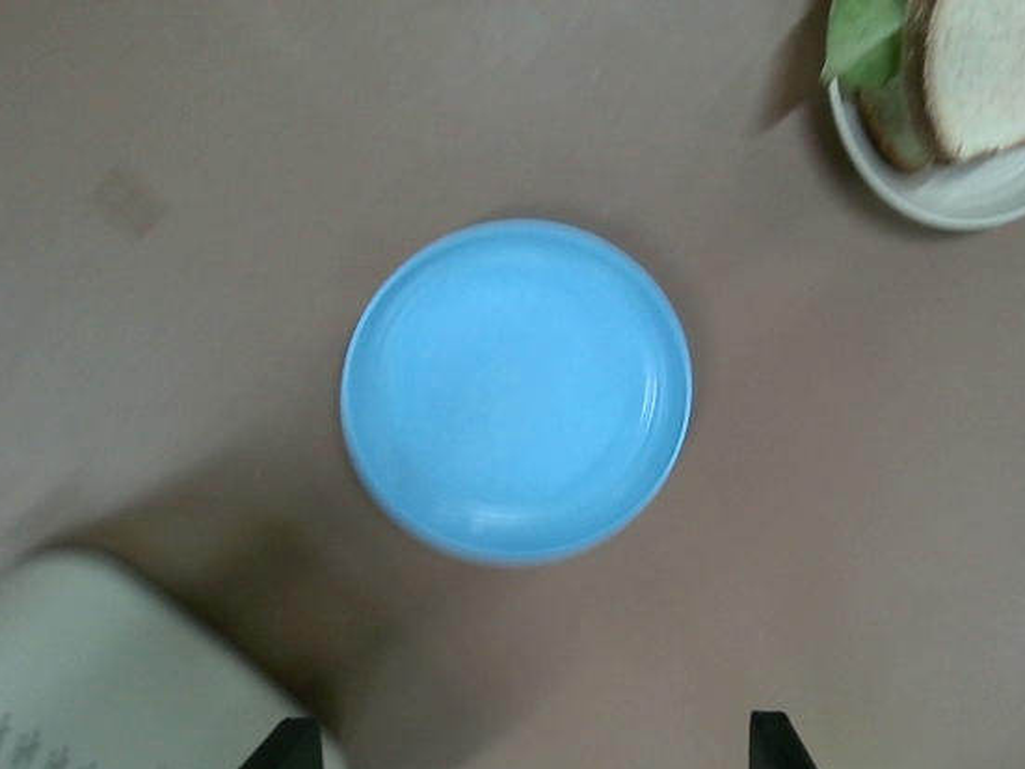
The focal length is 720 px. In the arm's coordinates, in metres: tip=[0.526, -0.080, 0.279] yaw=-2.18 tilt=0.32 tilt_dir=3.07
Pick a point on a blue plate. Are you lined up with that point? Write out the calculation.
Blue plate: at (516, 386)
Where the gripper would land: (488, 396)
Offset right in the picture ~ 0.017 m
Offset up in the picture ~ 0.005 m
Picture right, in the arm's axes = (cos(yaw), sin(yaw)) = (cos(-2.18), sin(-2.18)) = (-0.572, -0.820)
Picture up, in the arm's axes = (-sin(yaw), cos(yaw)) = (0.820, -0.572)
Move = offset right * picture right + offset up * picture up = 0.017 * (-0.572, -0.820) + 0.005 * (0.820, -0.572) = (-0.006, -0.017) m
Goal = tip + move = (0.526, -0.080) + (-0.006, -0.017) = (0.520, -0.097) m
Distance to move = sqrt((-0.006)**2 + (-0.017)**2) = 0.018 m
Lined up (within 0.02 m)? 0.018 < 0.02, so yes
